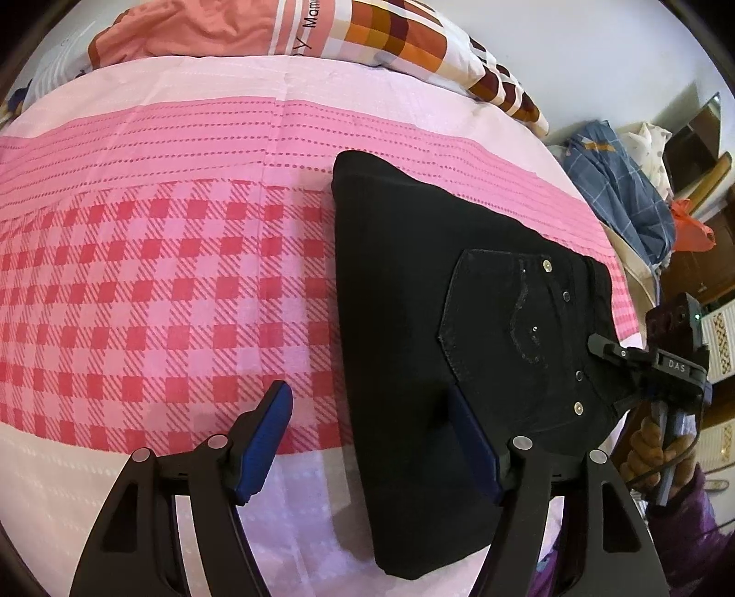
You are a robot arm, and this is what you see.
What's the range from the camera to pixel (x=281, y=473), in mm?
About 111 millimeters.
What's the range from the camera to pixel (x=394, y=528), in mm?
About 100 millimeters.
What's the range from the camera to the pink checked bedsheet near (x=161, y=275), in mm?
About 120 millimeters.
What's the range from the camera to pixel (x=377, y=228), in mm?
About 143 millimeters.
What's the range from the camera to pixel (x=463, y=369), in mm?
About 135 millimeters.
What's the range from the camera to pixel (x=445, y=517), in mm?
About 105 millimeters.
